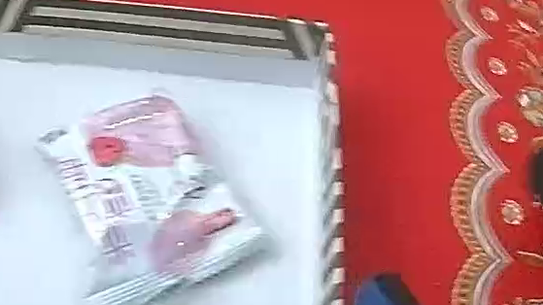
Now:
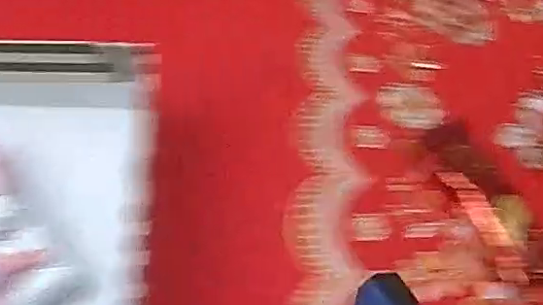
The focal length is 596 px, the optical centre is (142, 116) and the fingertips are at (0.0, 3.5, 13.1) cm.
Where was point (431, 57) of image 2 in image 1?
out of view
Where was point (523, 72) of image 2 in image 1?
out of view
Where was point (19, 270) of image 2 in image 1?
[212, 227]
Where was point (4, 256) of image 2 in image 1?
[191, 214]
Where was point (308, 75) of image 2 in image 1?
[453, 73]
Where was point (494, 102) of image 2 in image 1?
out of view
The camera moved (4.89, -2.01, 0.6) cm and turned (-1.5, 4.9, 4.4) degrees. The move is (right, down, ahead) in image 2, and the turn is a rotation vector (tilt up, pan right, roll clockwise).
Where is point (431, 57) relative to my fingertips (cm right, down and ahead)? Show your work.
Same point in image 1: out of view, so can't triangulate
Depth by eye ≈ 27.5 cm
Right of the camera ≈ 14.6 cm
Down from the camera ≈ -3.0 cm
Offset = (right, down, depth) - fingertips = (14.6, -3.0, 27.5) - (0.0, 3.5, 13.1) = (14.6, -6.5, 14.4) cm
Between the fingers? no
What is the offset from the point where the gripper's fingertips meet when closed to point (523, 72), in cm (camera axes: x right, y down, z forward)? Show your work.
Same point in image 1: out of view, so can't triangulate
Depth by eye ≈ 27.0 cm
Right of the camera ≈ 20.3 cm
Down from the camera ≈ -2.4 cm
Offset = (right, down, depth) - fingertips = (20.3, -2.4, 27.0) - (0.0, 3.5, 13.1) = (20.3, -5.9, 13.9) cm
Between the fingers? no
